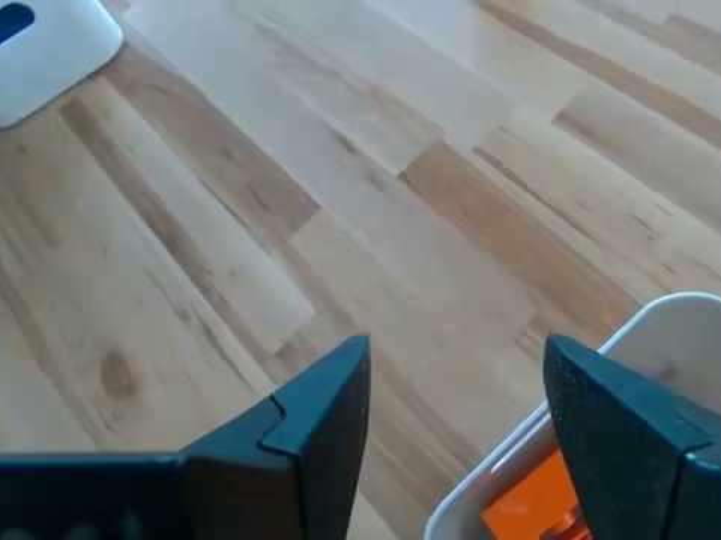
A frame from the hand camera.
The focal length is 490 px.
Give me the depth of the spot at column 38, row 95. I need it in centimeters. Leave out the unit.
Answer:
39.9
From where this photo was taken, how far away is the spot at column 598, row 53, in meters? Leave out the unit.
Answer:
0.296
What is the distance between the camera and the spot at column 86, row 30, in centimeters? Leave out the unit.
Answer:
38.5
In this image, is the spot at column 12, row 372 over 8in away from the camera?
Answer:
Yes.
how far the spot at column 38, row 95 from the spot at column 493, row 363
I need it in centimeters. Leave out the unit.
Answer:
39.1
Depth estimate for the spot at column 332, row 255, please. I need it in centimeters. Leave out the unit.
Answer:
29.1
